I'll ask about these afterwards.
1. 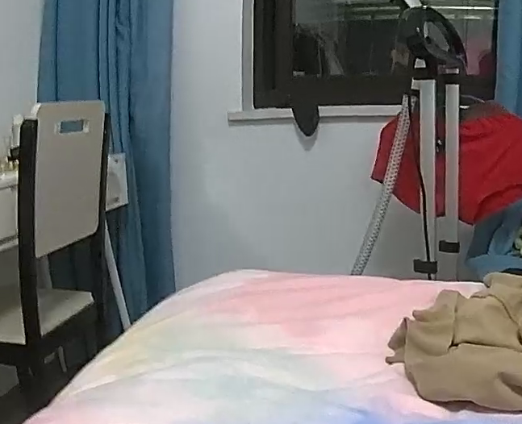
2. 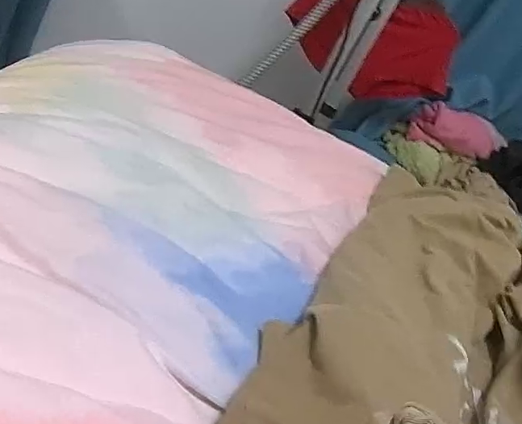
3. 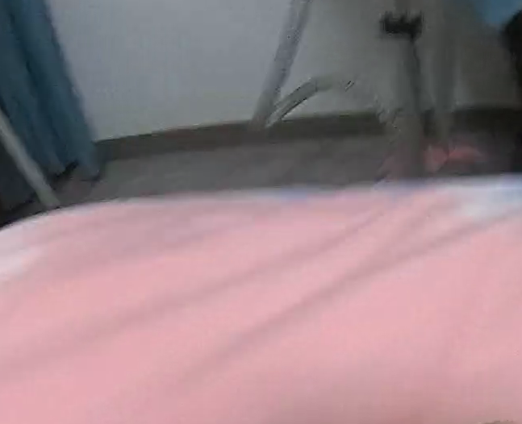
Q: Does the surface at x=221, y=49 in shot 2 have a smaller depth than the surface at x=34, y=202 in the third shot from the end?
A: no
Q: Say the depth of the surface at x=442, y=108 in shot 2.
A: 1.37 m
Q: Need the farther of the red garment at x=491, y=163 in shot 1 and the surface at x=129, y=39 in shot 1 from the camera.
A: the surface at x=129, y=39 in shot 1
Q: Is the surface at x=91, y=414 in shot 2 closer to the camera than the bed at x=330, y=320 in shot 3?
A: no
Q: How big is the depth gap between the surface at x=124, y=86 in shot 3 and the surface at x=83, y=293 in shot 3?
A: 1.30 m
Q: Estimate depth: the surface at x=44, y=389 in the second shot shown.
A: 0.23 m
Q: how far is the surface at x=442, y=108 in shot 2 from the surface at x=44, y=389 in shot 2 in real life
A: 1.29 m
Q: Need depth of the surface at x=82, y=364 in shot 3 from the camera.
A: 0.18 m
